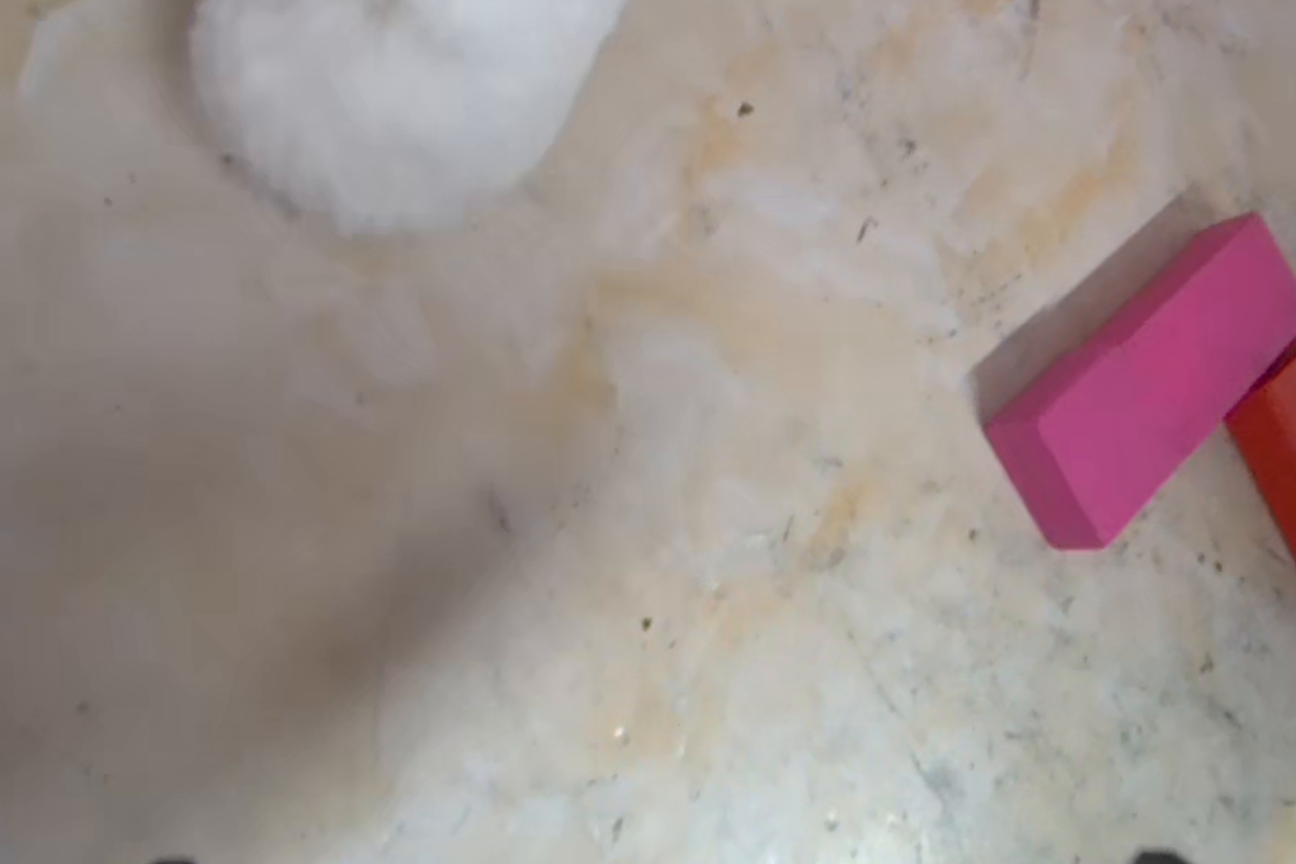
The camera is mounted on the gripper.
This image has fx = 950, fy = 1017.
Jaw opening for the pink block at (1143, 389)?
About 3.2 cm.
